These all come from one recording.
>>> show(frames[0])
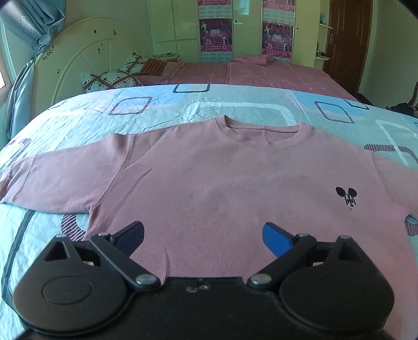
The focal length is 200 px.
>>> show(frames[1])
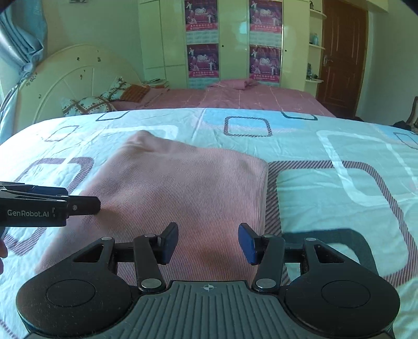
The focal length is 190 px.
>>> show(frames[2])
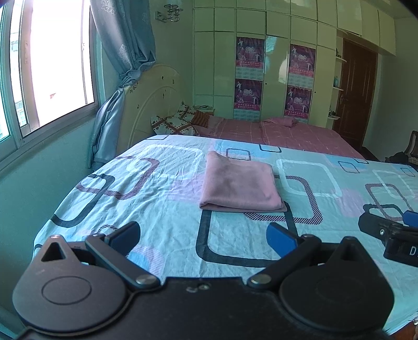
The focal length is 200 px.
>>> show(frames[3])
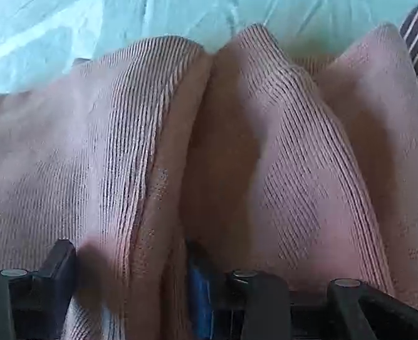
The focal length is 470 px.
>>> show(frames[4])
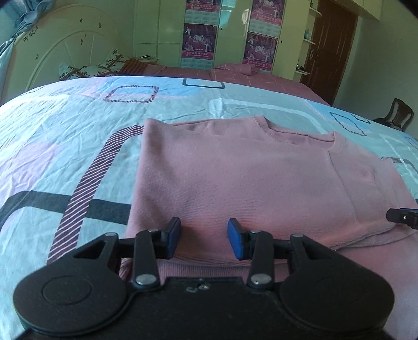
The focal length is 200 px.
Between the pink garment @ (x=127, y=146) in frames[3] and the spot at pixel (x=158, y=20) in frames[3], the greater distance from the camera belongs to the spot at pixel (x=158, y=20) in frames[3].
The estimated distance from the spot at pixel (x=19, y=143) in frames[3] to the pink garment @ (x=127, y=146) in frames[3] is seven centimetres.
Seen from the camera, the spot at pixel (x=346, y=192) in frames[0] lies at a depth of twenty-five centimetres.
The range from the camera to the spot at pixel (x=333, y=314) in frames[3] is eight centimetres.
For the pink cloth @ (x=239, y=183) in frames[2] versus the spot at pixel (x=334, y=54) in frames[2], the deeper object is the spot at pixel (x=334, y=54) in frames[2].
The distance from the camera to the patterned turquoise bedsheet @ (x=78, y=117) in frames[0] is forty-five centimetres.
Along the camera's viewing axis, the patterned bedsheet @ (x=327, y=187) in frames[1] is twenty-six centimetres out.
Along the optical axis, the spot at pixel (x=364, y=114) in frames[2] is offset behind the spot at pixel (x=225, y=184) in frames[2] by two hundred six centimetres.
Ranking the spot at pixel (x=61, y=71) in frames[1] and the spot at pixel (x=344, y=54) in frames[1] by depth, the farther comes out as the spot at pixel (x=344, y=54) in frames[1].
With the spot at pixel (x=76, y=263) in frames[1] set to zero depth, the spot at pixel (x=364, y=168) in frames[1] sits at twenty-three centimetres.
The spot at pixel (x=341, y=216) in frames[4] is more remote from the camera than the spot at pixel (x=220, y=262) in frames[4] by four centimetres.
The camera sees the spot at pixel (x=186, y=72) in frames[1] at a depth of two hundred sixteen centimetres.
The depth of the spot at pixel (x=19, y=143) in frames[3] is eighteen centimetres.
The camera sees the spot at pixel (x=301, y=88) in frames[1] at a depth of two hundred five centimetres.
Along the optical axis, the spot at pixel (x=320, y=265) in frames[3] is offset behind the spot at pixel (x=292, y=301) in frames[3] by three centimetres.
